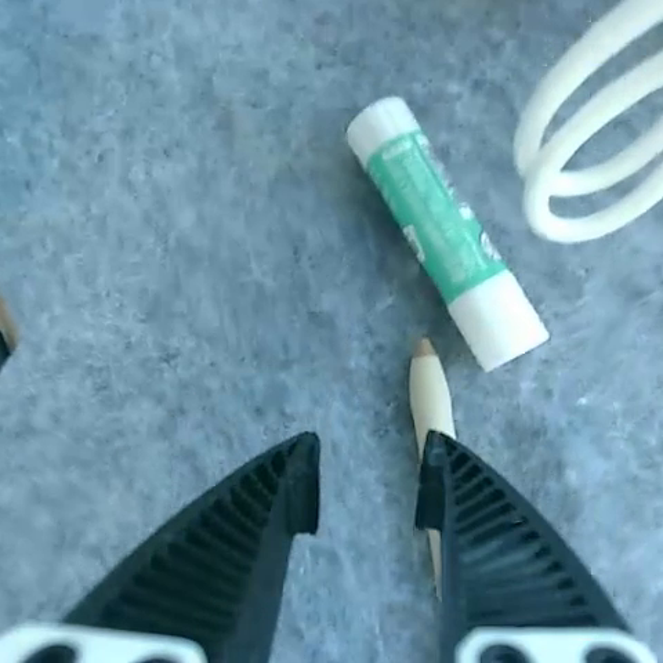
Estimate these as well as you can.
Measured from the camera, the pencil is 16.7 centimeters away.
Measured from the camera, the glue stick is 16.6 centimeters away.
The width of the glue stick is 1.9 centimeters.
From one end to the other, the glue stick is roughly 8.0 centimeters.
